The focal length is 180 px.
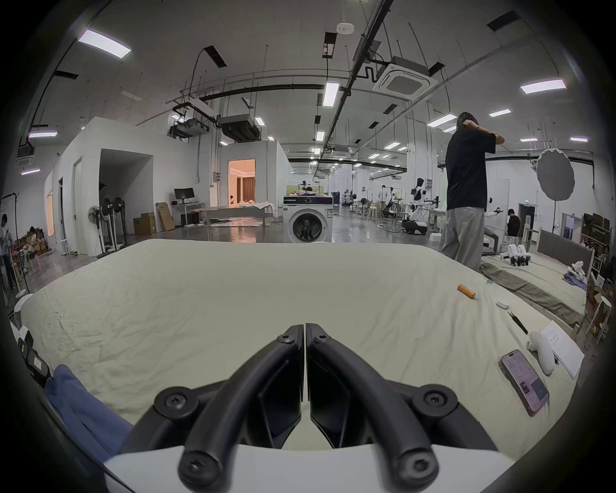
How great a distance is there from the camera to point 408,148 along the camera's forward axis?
6033mm

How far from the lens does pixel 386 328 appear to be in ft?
1.141

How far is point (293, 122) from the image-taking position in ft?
25.557

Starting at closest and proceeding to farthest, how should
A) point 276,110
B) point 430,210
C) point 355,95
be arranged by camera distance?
point 430,210, point 355,95, point 276,110

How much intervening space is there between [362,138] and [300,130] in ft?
10.305

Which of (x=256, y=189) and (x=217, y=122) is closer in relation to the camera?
(x=217, y=122)

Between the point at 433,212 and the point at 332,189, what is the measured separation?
4.534m

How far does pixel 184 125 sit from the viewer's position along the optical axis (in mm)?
4151

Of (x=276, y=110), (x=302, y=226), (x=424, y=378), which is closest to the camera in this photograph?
(x=424, y=378)

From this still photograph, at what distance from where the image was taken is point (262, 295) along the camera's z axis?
482mm

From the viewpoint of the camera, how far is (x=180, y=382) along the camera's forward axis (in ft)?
0.622

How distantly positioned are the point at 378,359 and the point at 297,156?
9334mm

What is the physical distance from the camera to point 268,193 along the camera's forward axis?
22.284ft

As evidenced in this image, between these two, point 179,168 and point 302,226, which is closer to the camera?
point 302,226

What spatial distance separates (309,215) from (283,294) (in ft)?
5.933

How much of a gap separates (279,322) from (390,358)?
0.789ft

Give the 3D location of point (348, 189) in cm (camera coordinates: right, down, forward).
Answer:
(182.5, -258.8, 783.7)

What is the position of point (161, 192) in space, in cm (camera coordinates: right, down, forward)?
(-455.7, -168.7, 427.7)

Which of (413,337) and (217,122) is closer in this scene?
(413,337)

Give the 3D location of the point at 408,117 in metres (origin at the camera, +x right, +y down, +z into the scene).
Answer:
(4.048, -5.208, 5.399)

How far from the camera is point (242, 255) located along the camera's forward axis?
0.822m

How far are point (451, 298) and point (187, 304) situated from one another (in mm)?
763

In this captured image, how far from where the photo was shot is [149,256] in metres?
0.714
